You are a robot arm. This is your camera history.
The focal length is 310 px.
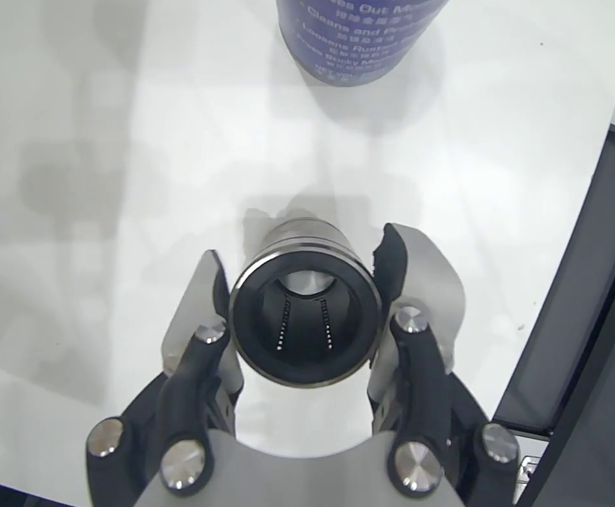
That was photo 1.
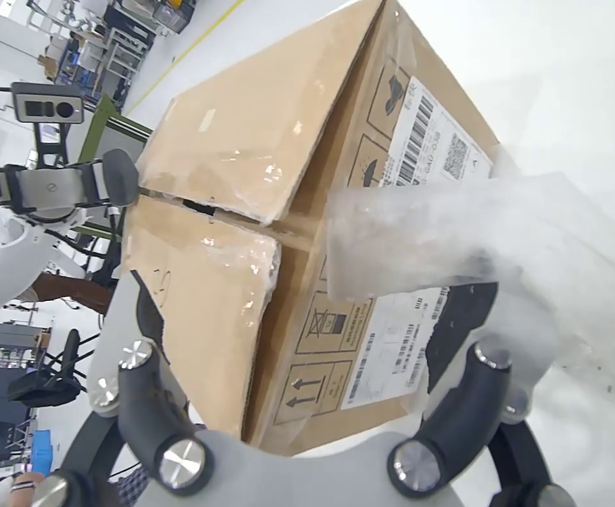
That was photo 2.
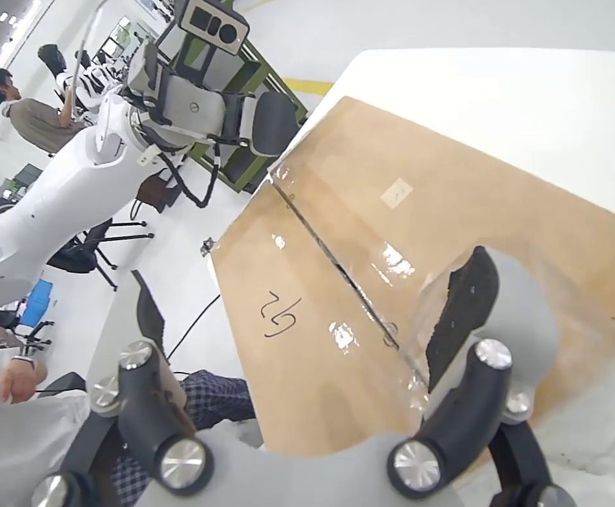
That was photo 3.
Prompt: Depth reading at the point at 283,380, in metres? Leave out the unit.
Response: 0.22

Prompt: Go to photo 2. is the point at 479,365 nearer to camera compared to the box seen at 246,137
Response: yes

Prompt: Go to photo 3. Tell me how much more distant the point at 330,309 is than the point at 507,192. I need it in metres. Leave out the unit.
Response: 0.05

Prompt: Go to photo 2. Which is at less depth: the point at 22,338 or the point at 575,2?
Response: point at 575,2

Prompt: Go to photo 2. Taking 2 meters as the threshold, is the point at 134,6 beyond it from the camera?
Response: yes

